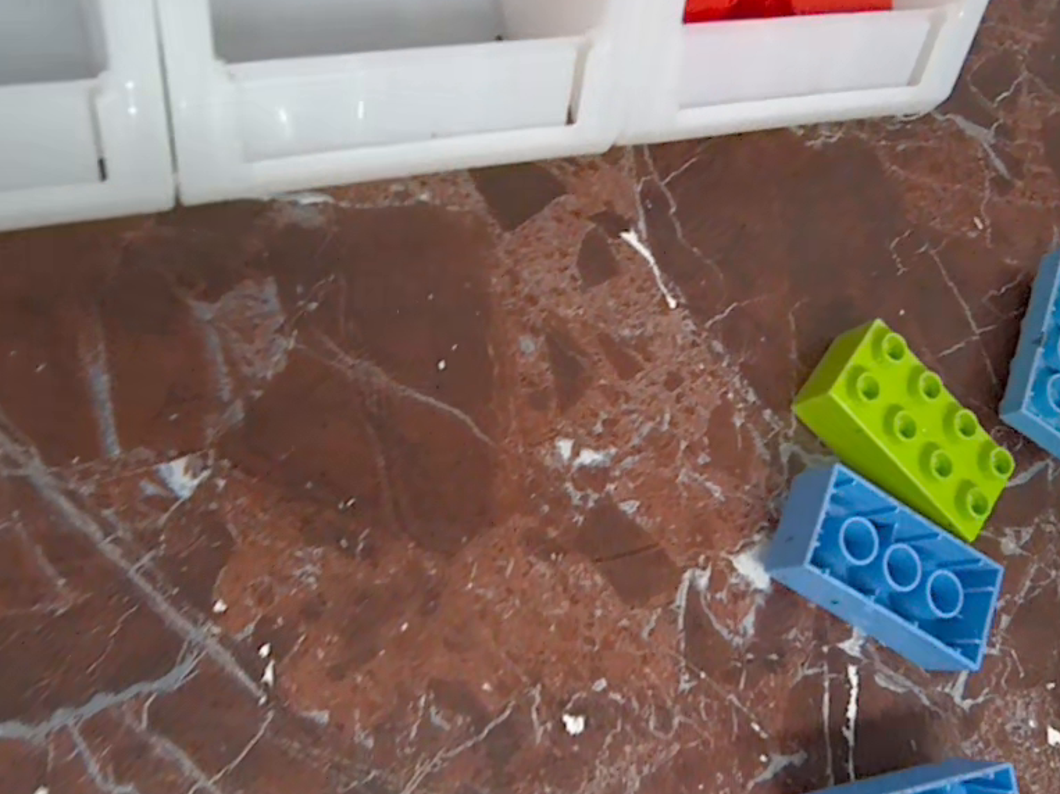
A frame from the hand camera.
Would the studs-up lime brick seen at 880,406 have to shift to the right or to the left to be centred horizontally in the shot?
left
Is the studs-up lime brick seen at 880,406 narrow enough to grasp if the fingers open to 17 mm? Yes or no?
no
